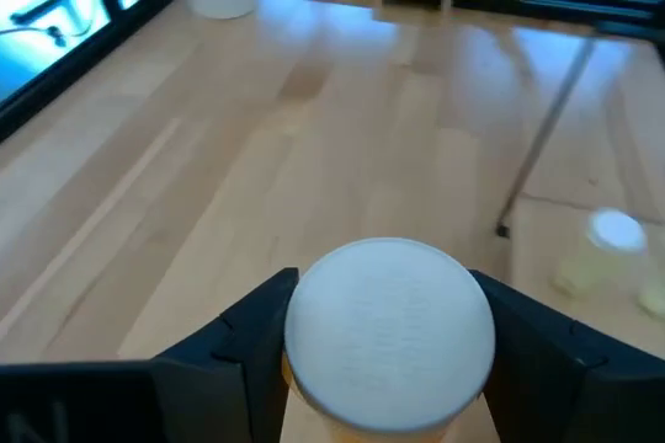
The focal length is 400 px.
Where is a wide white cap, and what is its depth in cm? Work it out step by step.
Pixel: (389, 332)
Opposite edges: (285, 335), (494, 335)
Size in pixels = 494 − 285 = 209 px
Physical size ≈ 4.5 cm
Distance from the camera = focal length × physical size / size in pixels = 400 × 4.5 / 209 = 8.6 cm
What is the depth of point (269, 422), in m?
0.079
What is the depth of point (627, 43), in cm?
57.9
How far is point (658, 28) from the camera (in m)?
0.587
